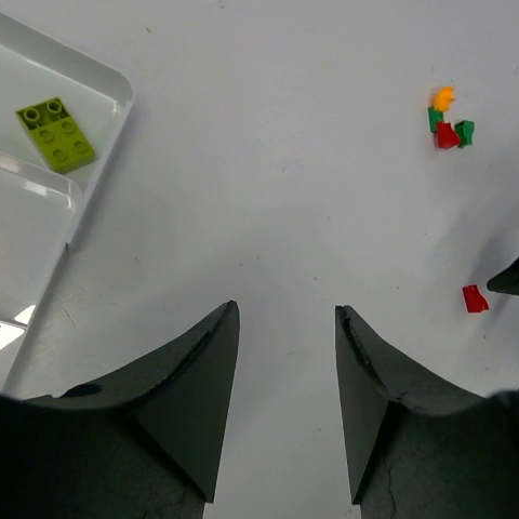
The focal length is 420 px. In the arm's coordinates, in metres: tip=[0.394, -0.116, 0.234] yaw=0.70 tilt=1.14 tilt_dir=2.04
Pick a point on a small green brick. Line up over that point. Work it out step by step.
Small green brick: pixel (52, 130)
Where the gripper would land: (174, 330)
Offset right in the picture ≈ -0.102 m
Offset up in the picture ≈ 0.140 m
Picture right, in the arm's axes = (cos(yaw), sin(yaw)) = (cos(0.70), sin(0.70)) = (0.765, 0.644)
Picture up, in the arm's axes = (-sin(yaw), cos(yaw)) = (-0.644, 0.765)
Move = offset right * picture right + offset up * picture up = -0.102 * (0.765, 0.644) + 0.140 * (-0.644, 0.765) = (-0.168, 0.041) m
New position = tip + move = (0.394, -0.116) + (-0.168, 0.041) = (0.226, -0.075) m
Distance to move = sqrt((-0.168)^2 + 0.041^2) = 0.173 m
Lined up already (within 0.02 m)? 0.173 >= 0.02, so no
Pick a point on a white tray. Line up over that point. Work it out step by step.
White tray: pixel (24, 210)
Where the gripper would land: (174, 330)
Offset right in the picture ≈ -0.114 m
Offset up in the picture ≈ 0.082 m
Picture right, in the arm's axes = (cos(yaw), sin(yaw)) = (cos(0.70), sin(0.70)) = (0.765, 0.644)
Picture up, in the arm's axes = (-sin(yaw), cos(yaw)) = (-0.644, 0.765)
Move = offset right * picture right + offset up * picture up = -0.114 * (0.765, 0.644) + 0.082 * (-0.644, 0.765) = (-0.140, -0.011) m
New position = tip + move = (0.394, -0.116) + (-0.140, -0.011) = (0.254, -0.127) m
Distance to move = sqrt((-0.140)^2 + (-0.011)^2) = 0.140 m
Lined up already (within 0.02 m)? 0.140 >= 0.02, so no
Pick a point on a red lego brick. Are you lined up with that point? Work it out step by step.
Red lego brick: pixel (475, 302)
Where the gripper would land: (174, 330)
Offset right in the picture ≈ 0.343 m
Offset up in the picture ≈ 0.044 m
Picture right, in the arm's axes = (cos(yaw), sin(yaw)) = (cos(0.70), sin(0.70)) = (0.765, 0.644)
Picture up, in the arm's axes = (-sin(yaw), cos(yaw)) = (-0.644, 0.765)
Move = offset right * picture right + offset up * picture up = 0.343 * (0.765, 0.644) + 0.044 * (-0.644, 0.765) = (0.234, 0.255) m
New position = tip + move = (0.394, -0.116) + (0.234, 0.255) = (0.628, 0.139) m
Distance to move = sqrt(0.234^2 + 0.255^2) = 0.346 m
Lined up (within 0.02 m)? 0.346 >= 0.02, so no
